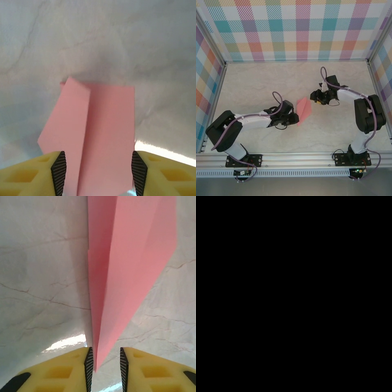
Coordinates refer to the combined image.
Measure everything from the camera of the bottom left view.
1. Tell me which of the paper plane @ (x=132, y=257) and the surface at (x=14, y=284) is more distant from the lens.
The paper plane @ (x=132, y=257).
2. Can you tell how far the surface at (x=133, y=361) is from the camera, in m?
I'd estimate 0.07 metres.
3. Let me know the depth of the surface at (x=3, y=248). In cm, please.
That's 9 centimetres.
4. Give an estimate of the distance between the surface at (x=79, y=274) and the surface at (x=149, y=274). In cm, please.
7 centimetres
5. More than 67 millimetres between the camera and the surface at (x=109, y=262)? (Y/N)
Y
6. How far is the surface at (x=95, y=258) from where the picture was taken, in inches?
The camera is 4 inches from the surface at (x=95, y=258).
